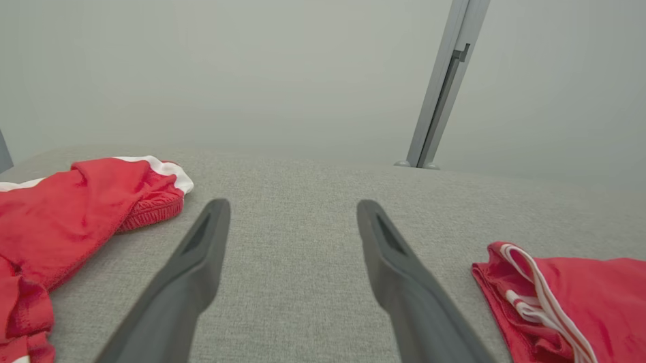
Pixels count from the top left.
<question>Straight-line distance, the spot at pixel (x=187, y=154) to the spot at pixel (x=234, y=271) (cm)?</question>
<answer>23.7cm.</answer>
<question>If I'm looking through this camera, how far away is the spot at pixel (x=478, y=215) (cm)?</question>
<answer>37.1cm.</answer>
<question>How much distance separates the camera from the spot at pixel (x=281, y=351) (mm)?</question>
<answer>208mm.</answer>
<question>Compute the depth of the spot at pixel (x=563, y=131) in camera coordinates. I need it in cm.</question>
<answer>76.6cm.</answer>
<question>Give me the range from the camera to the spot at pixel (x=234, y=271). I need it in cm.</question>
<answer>25.7cm.</answer>
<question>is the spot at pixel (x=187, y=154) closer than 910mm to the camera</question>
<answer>Yes.</answer>
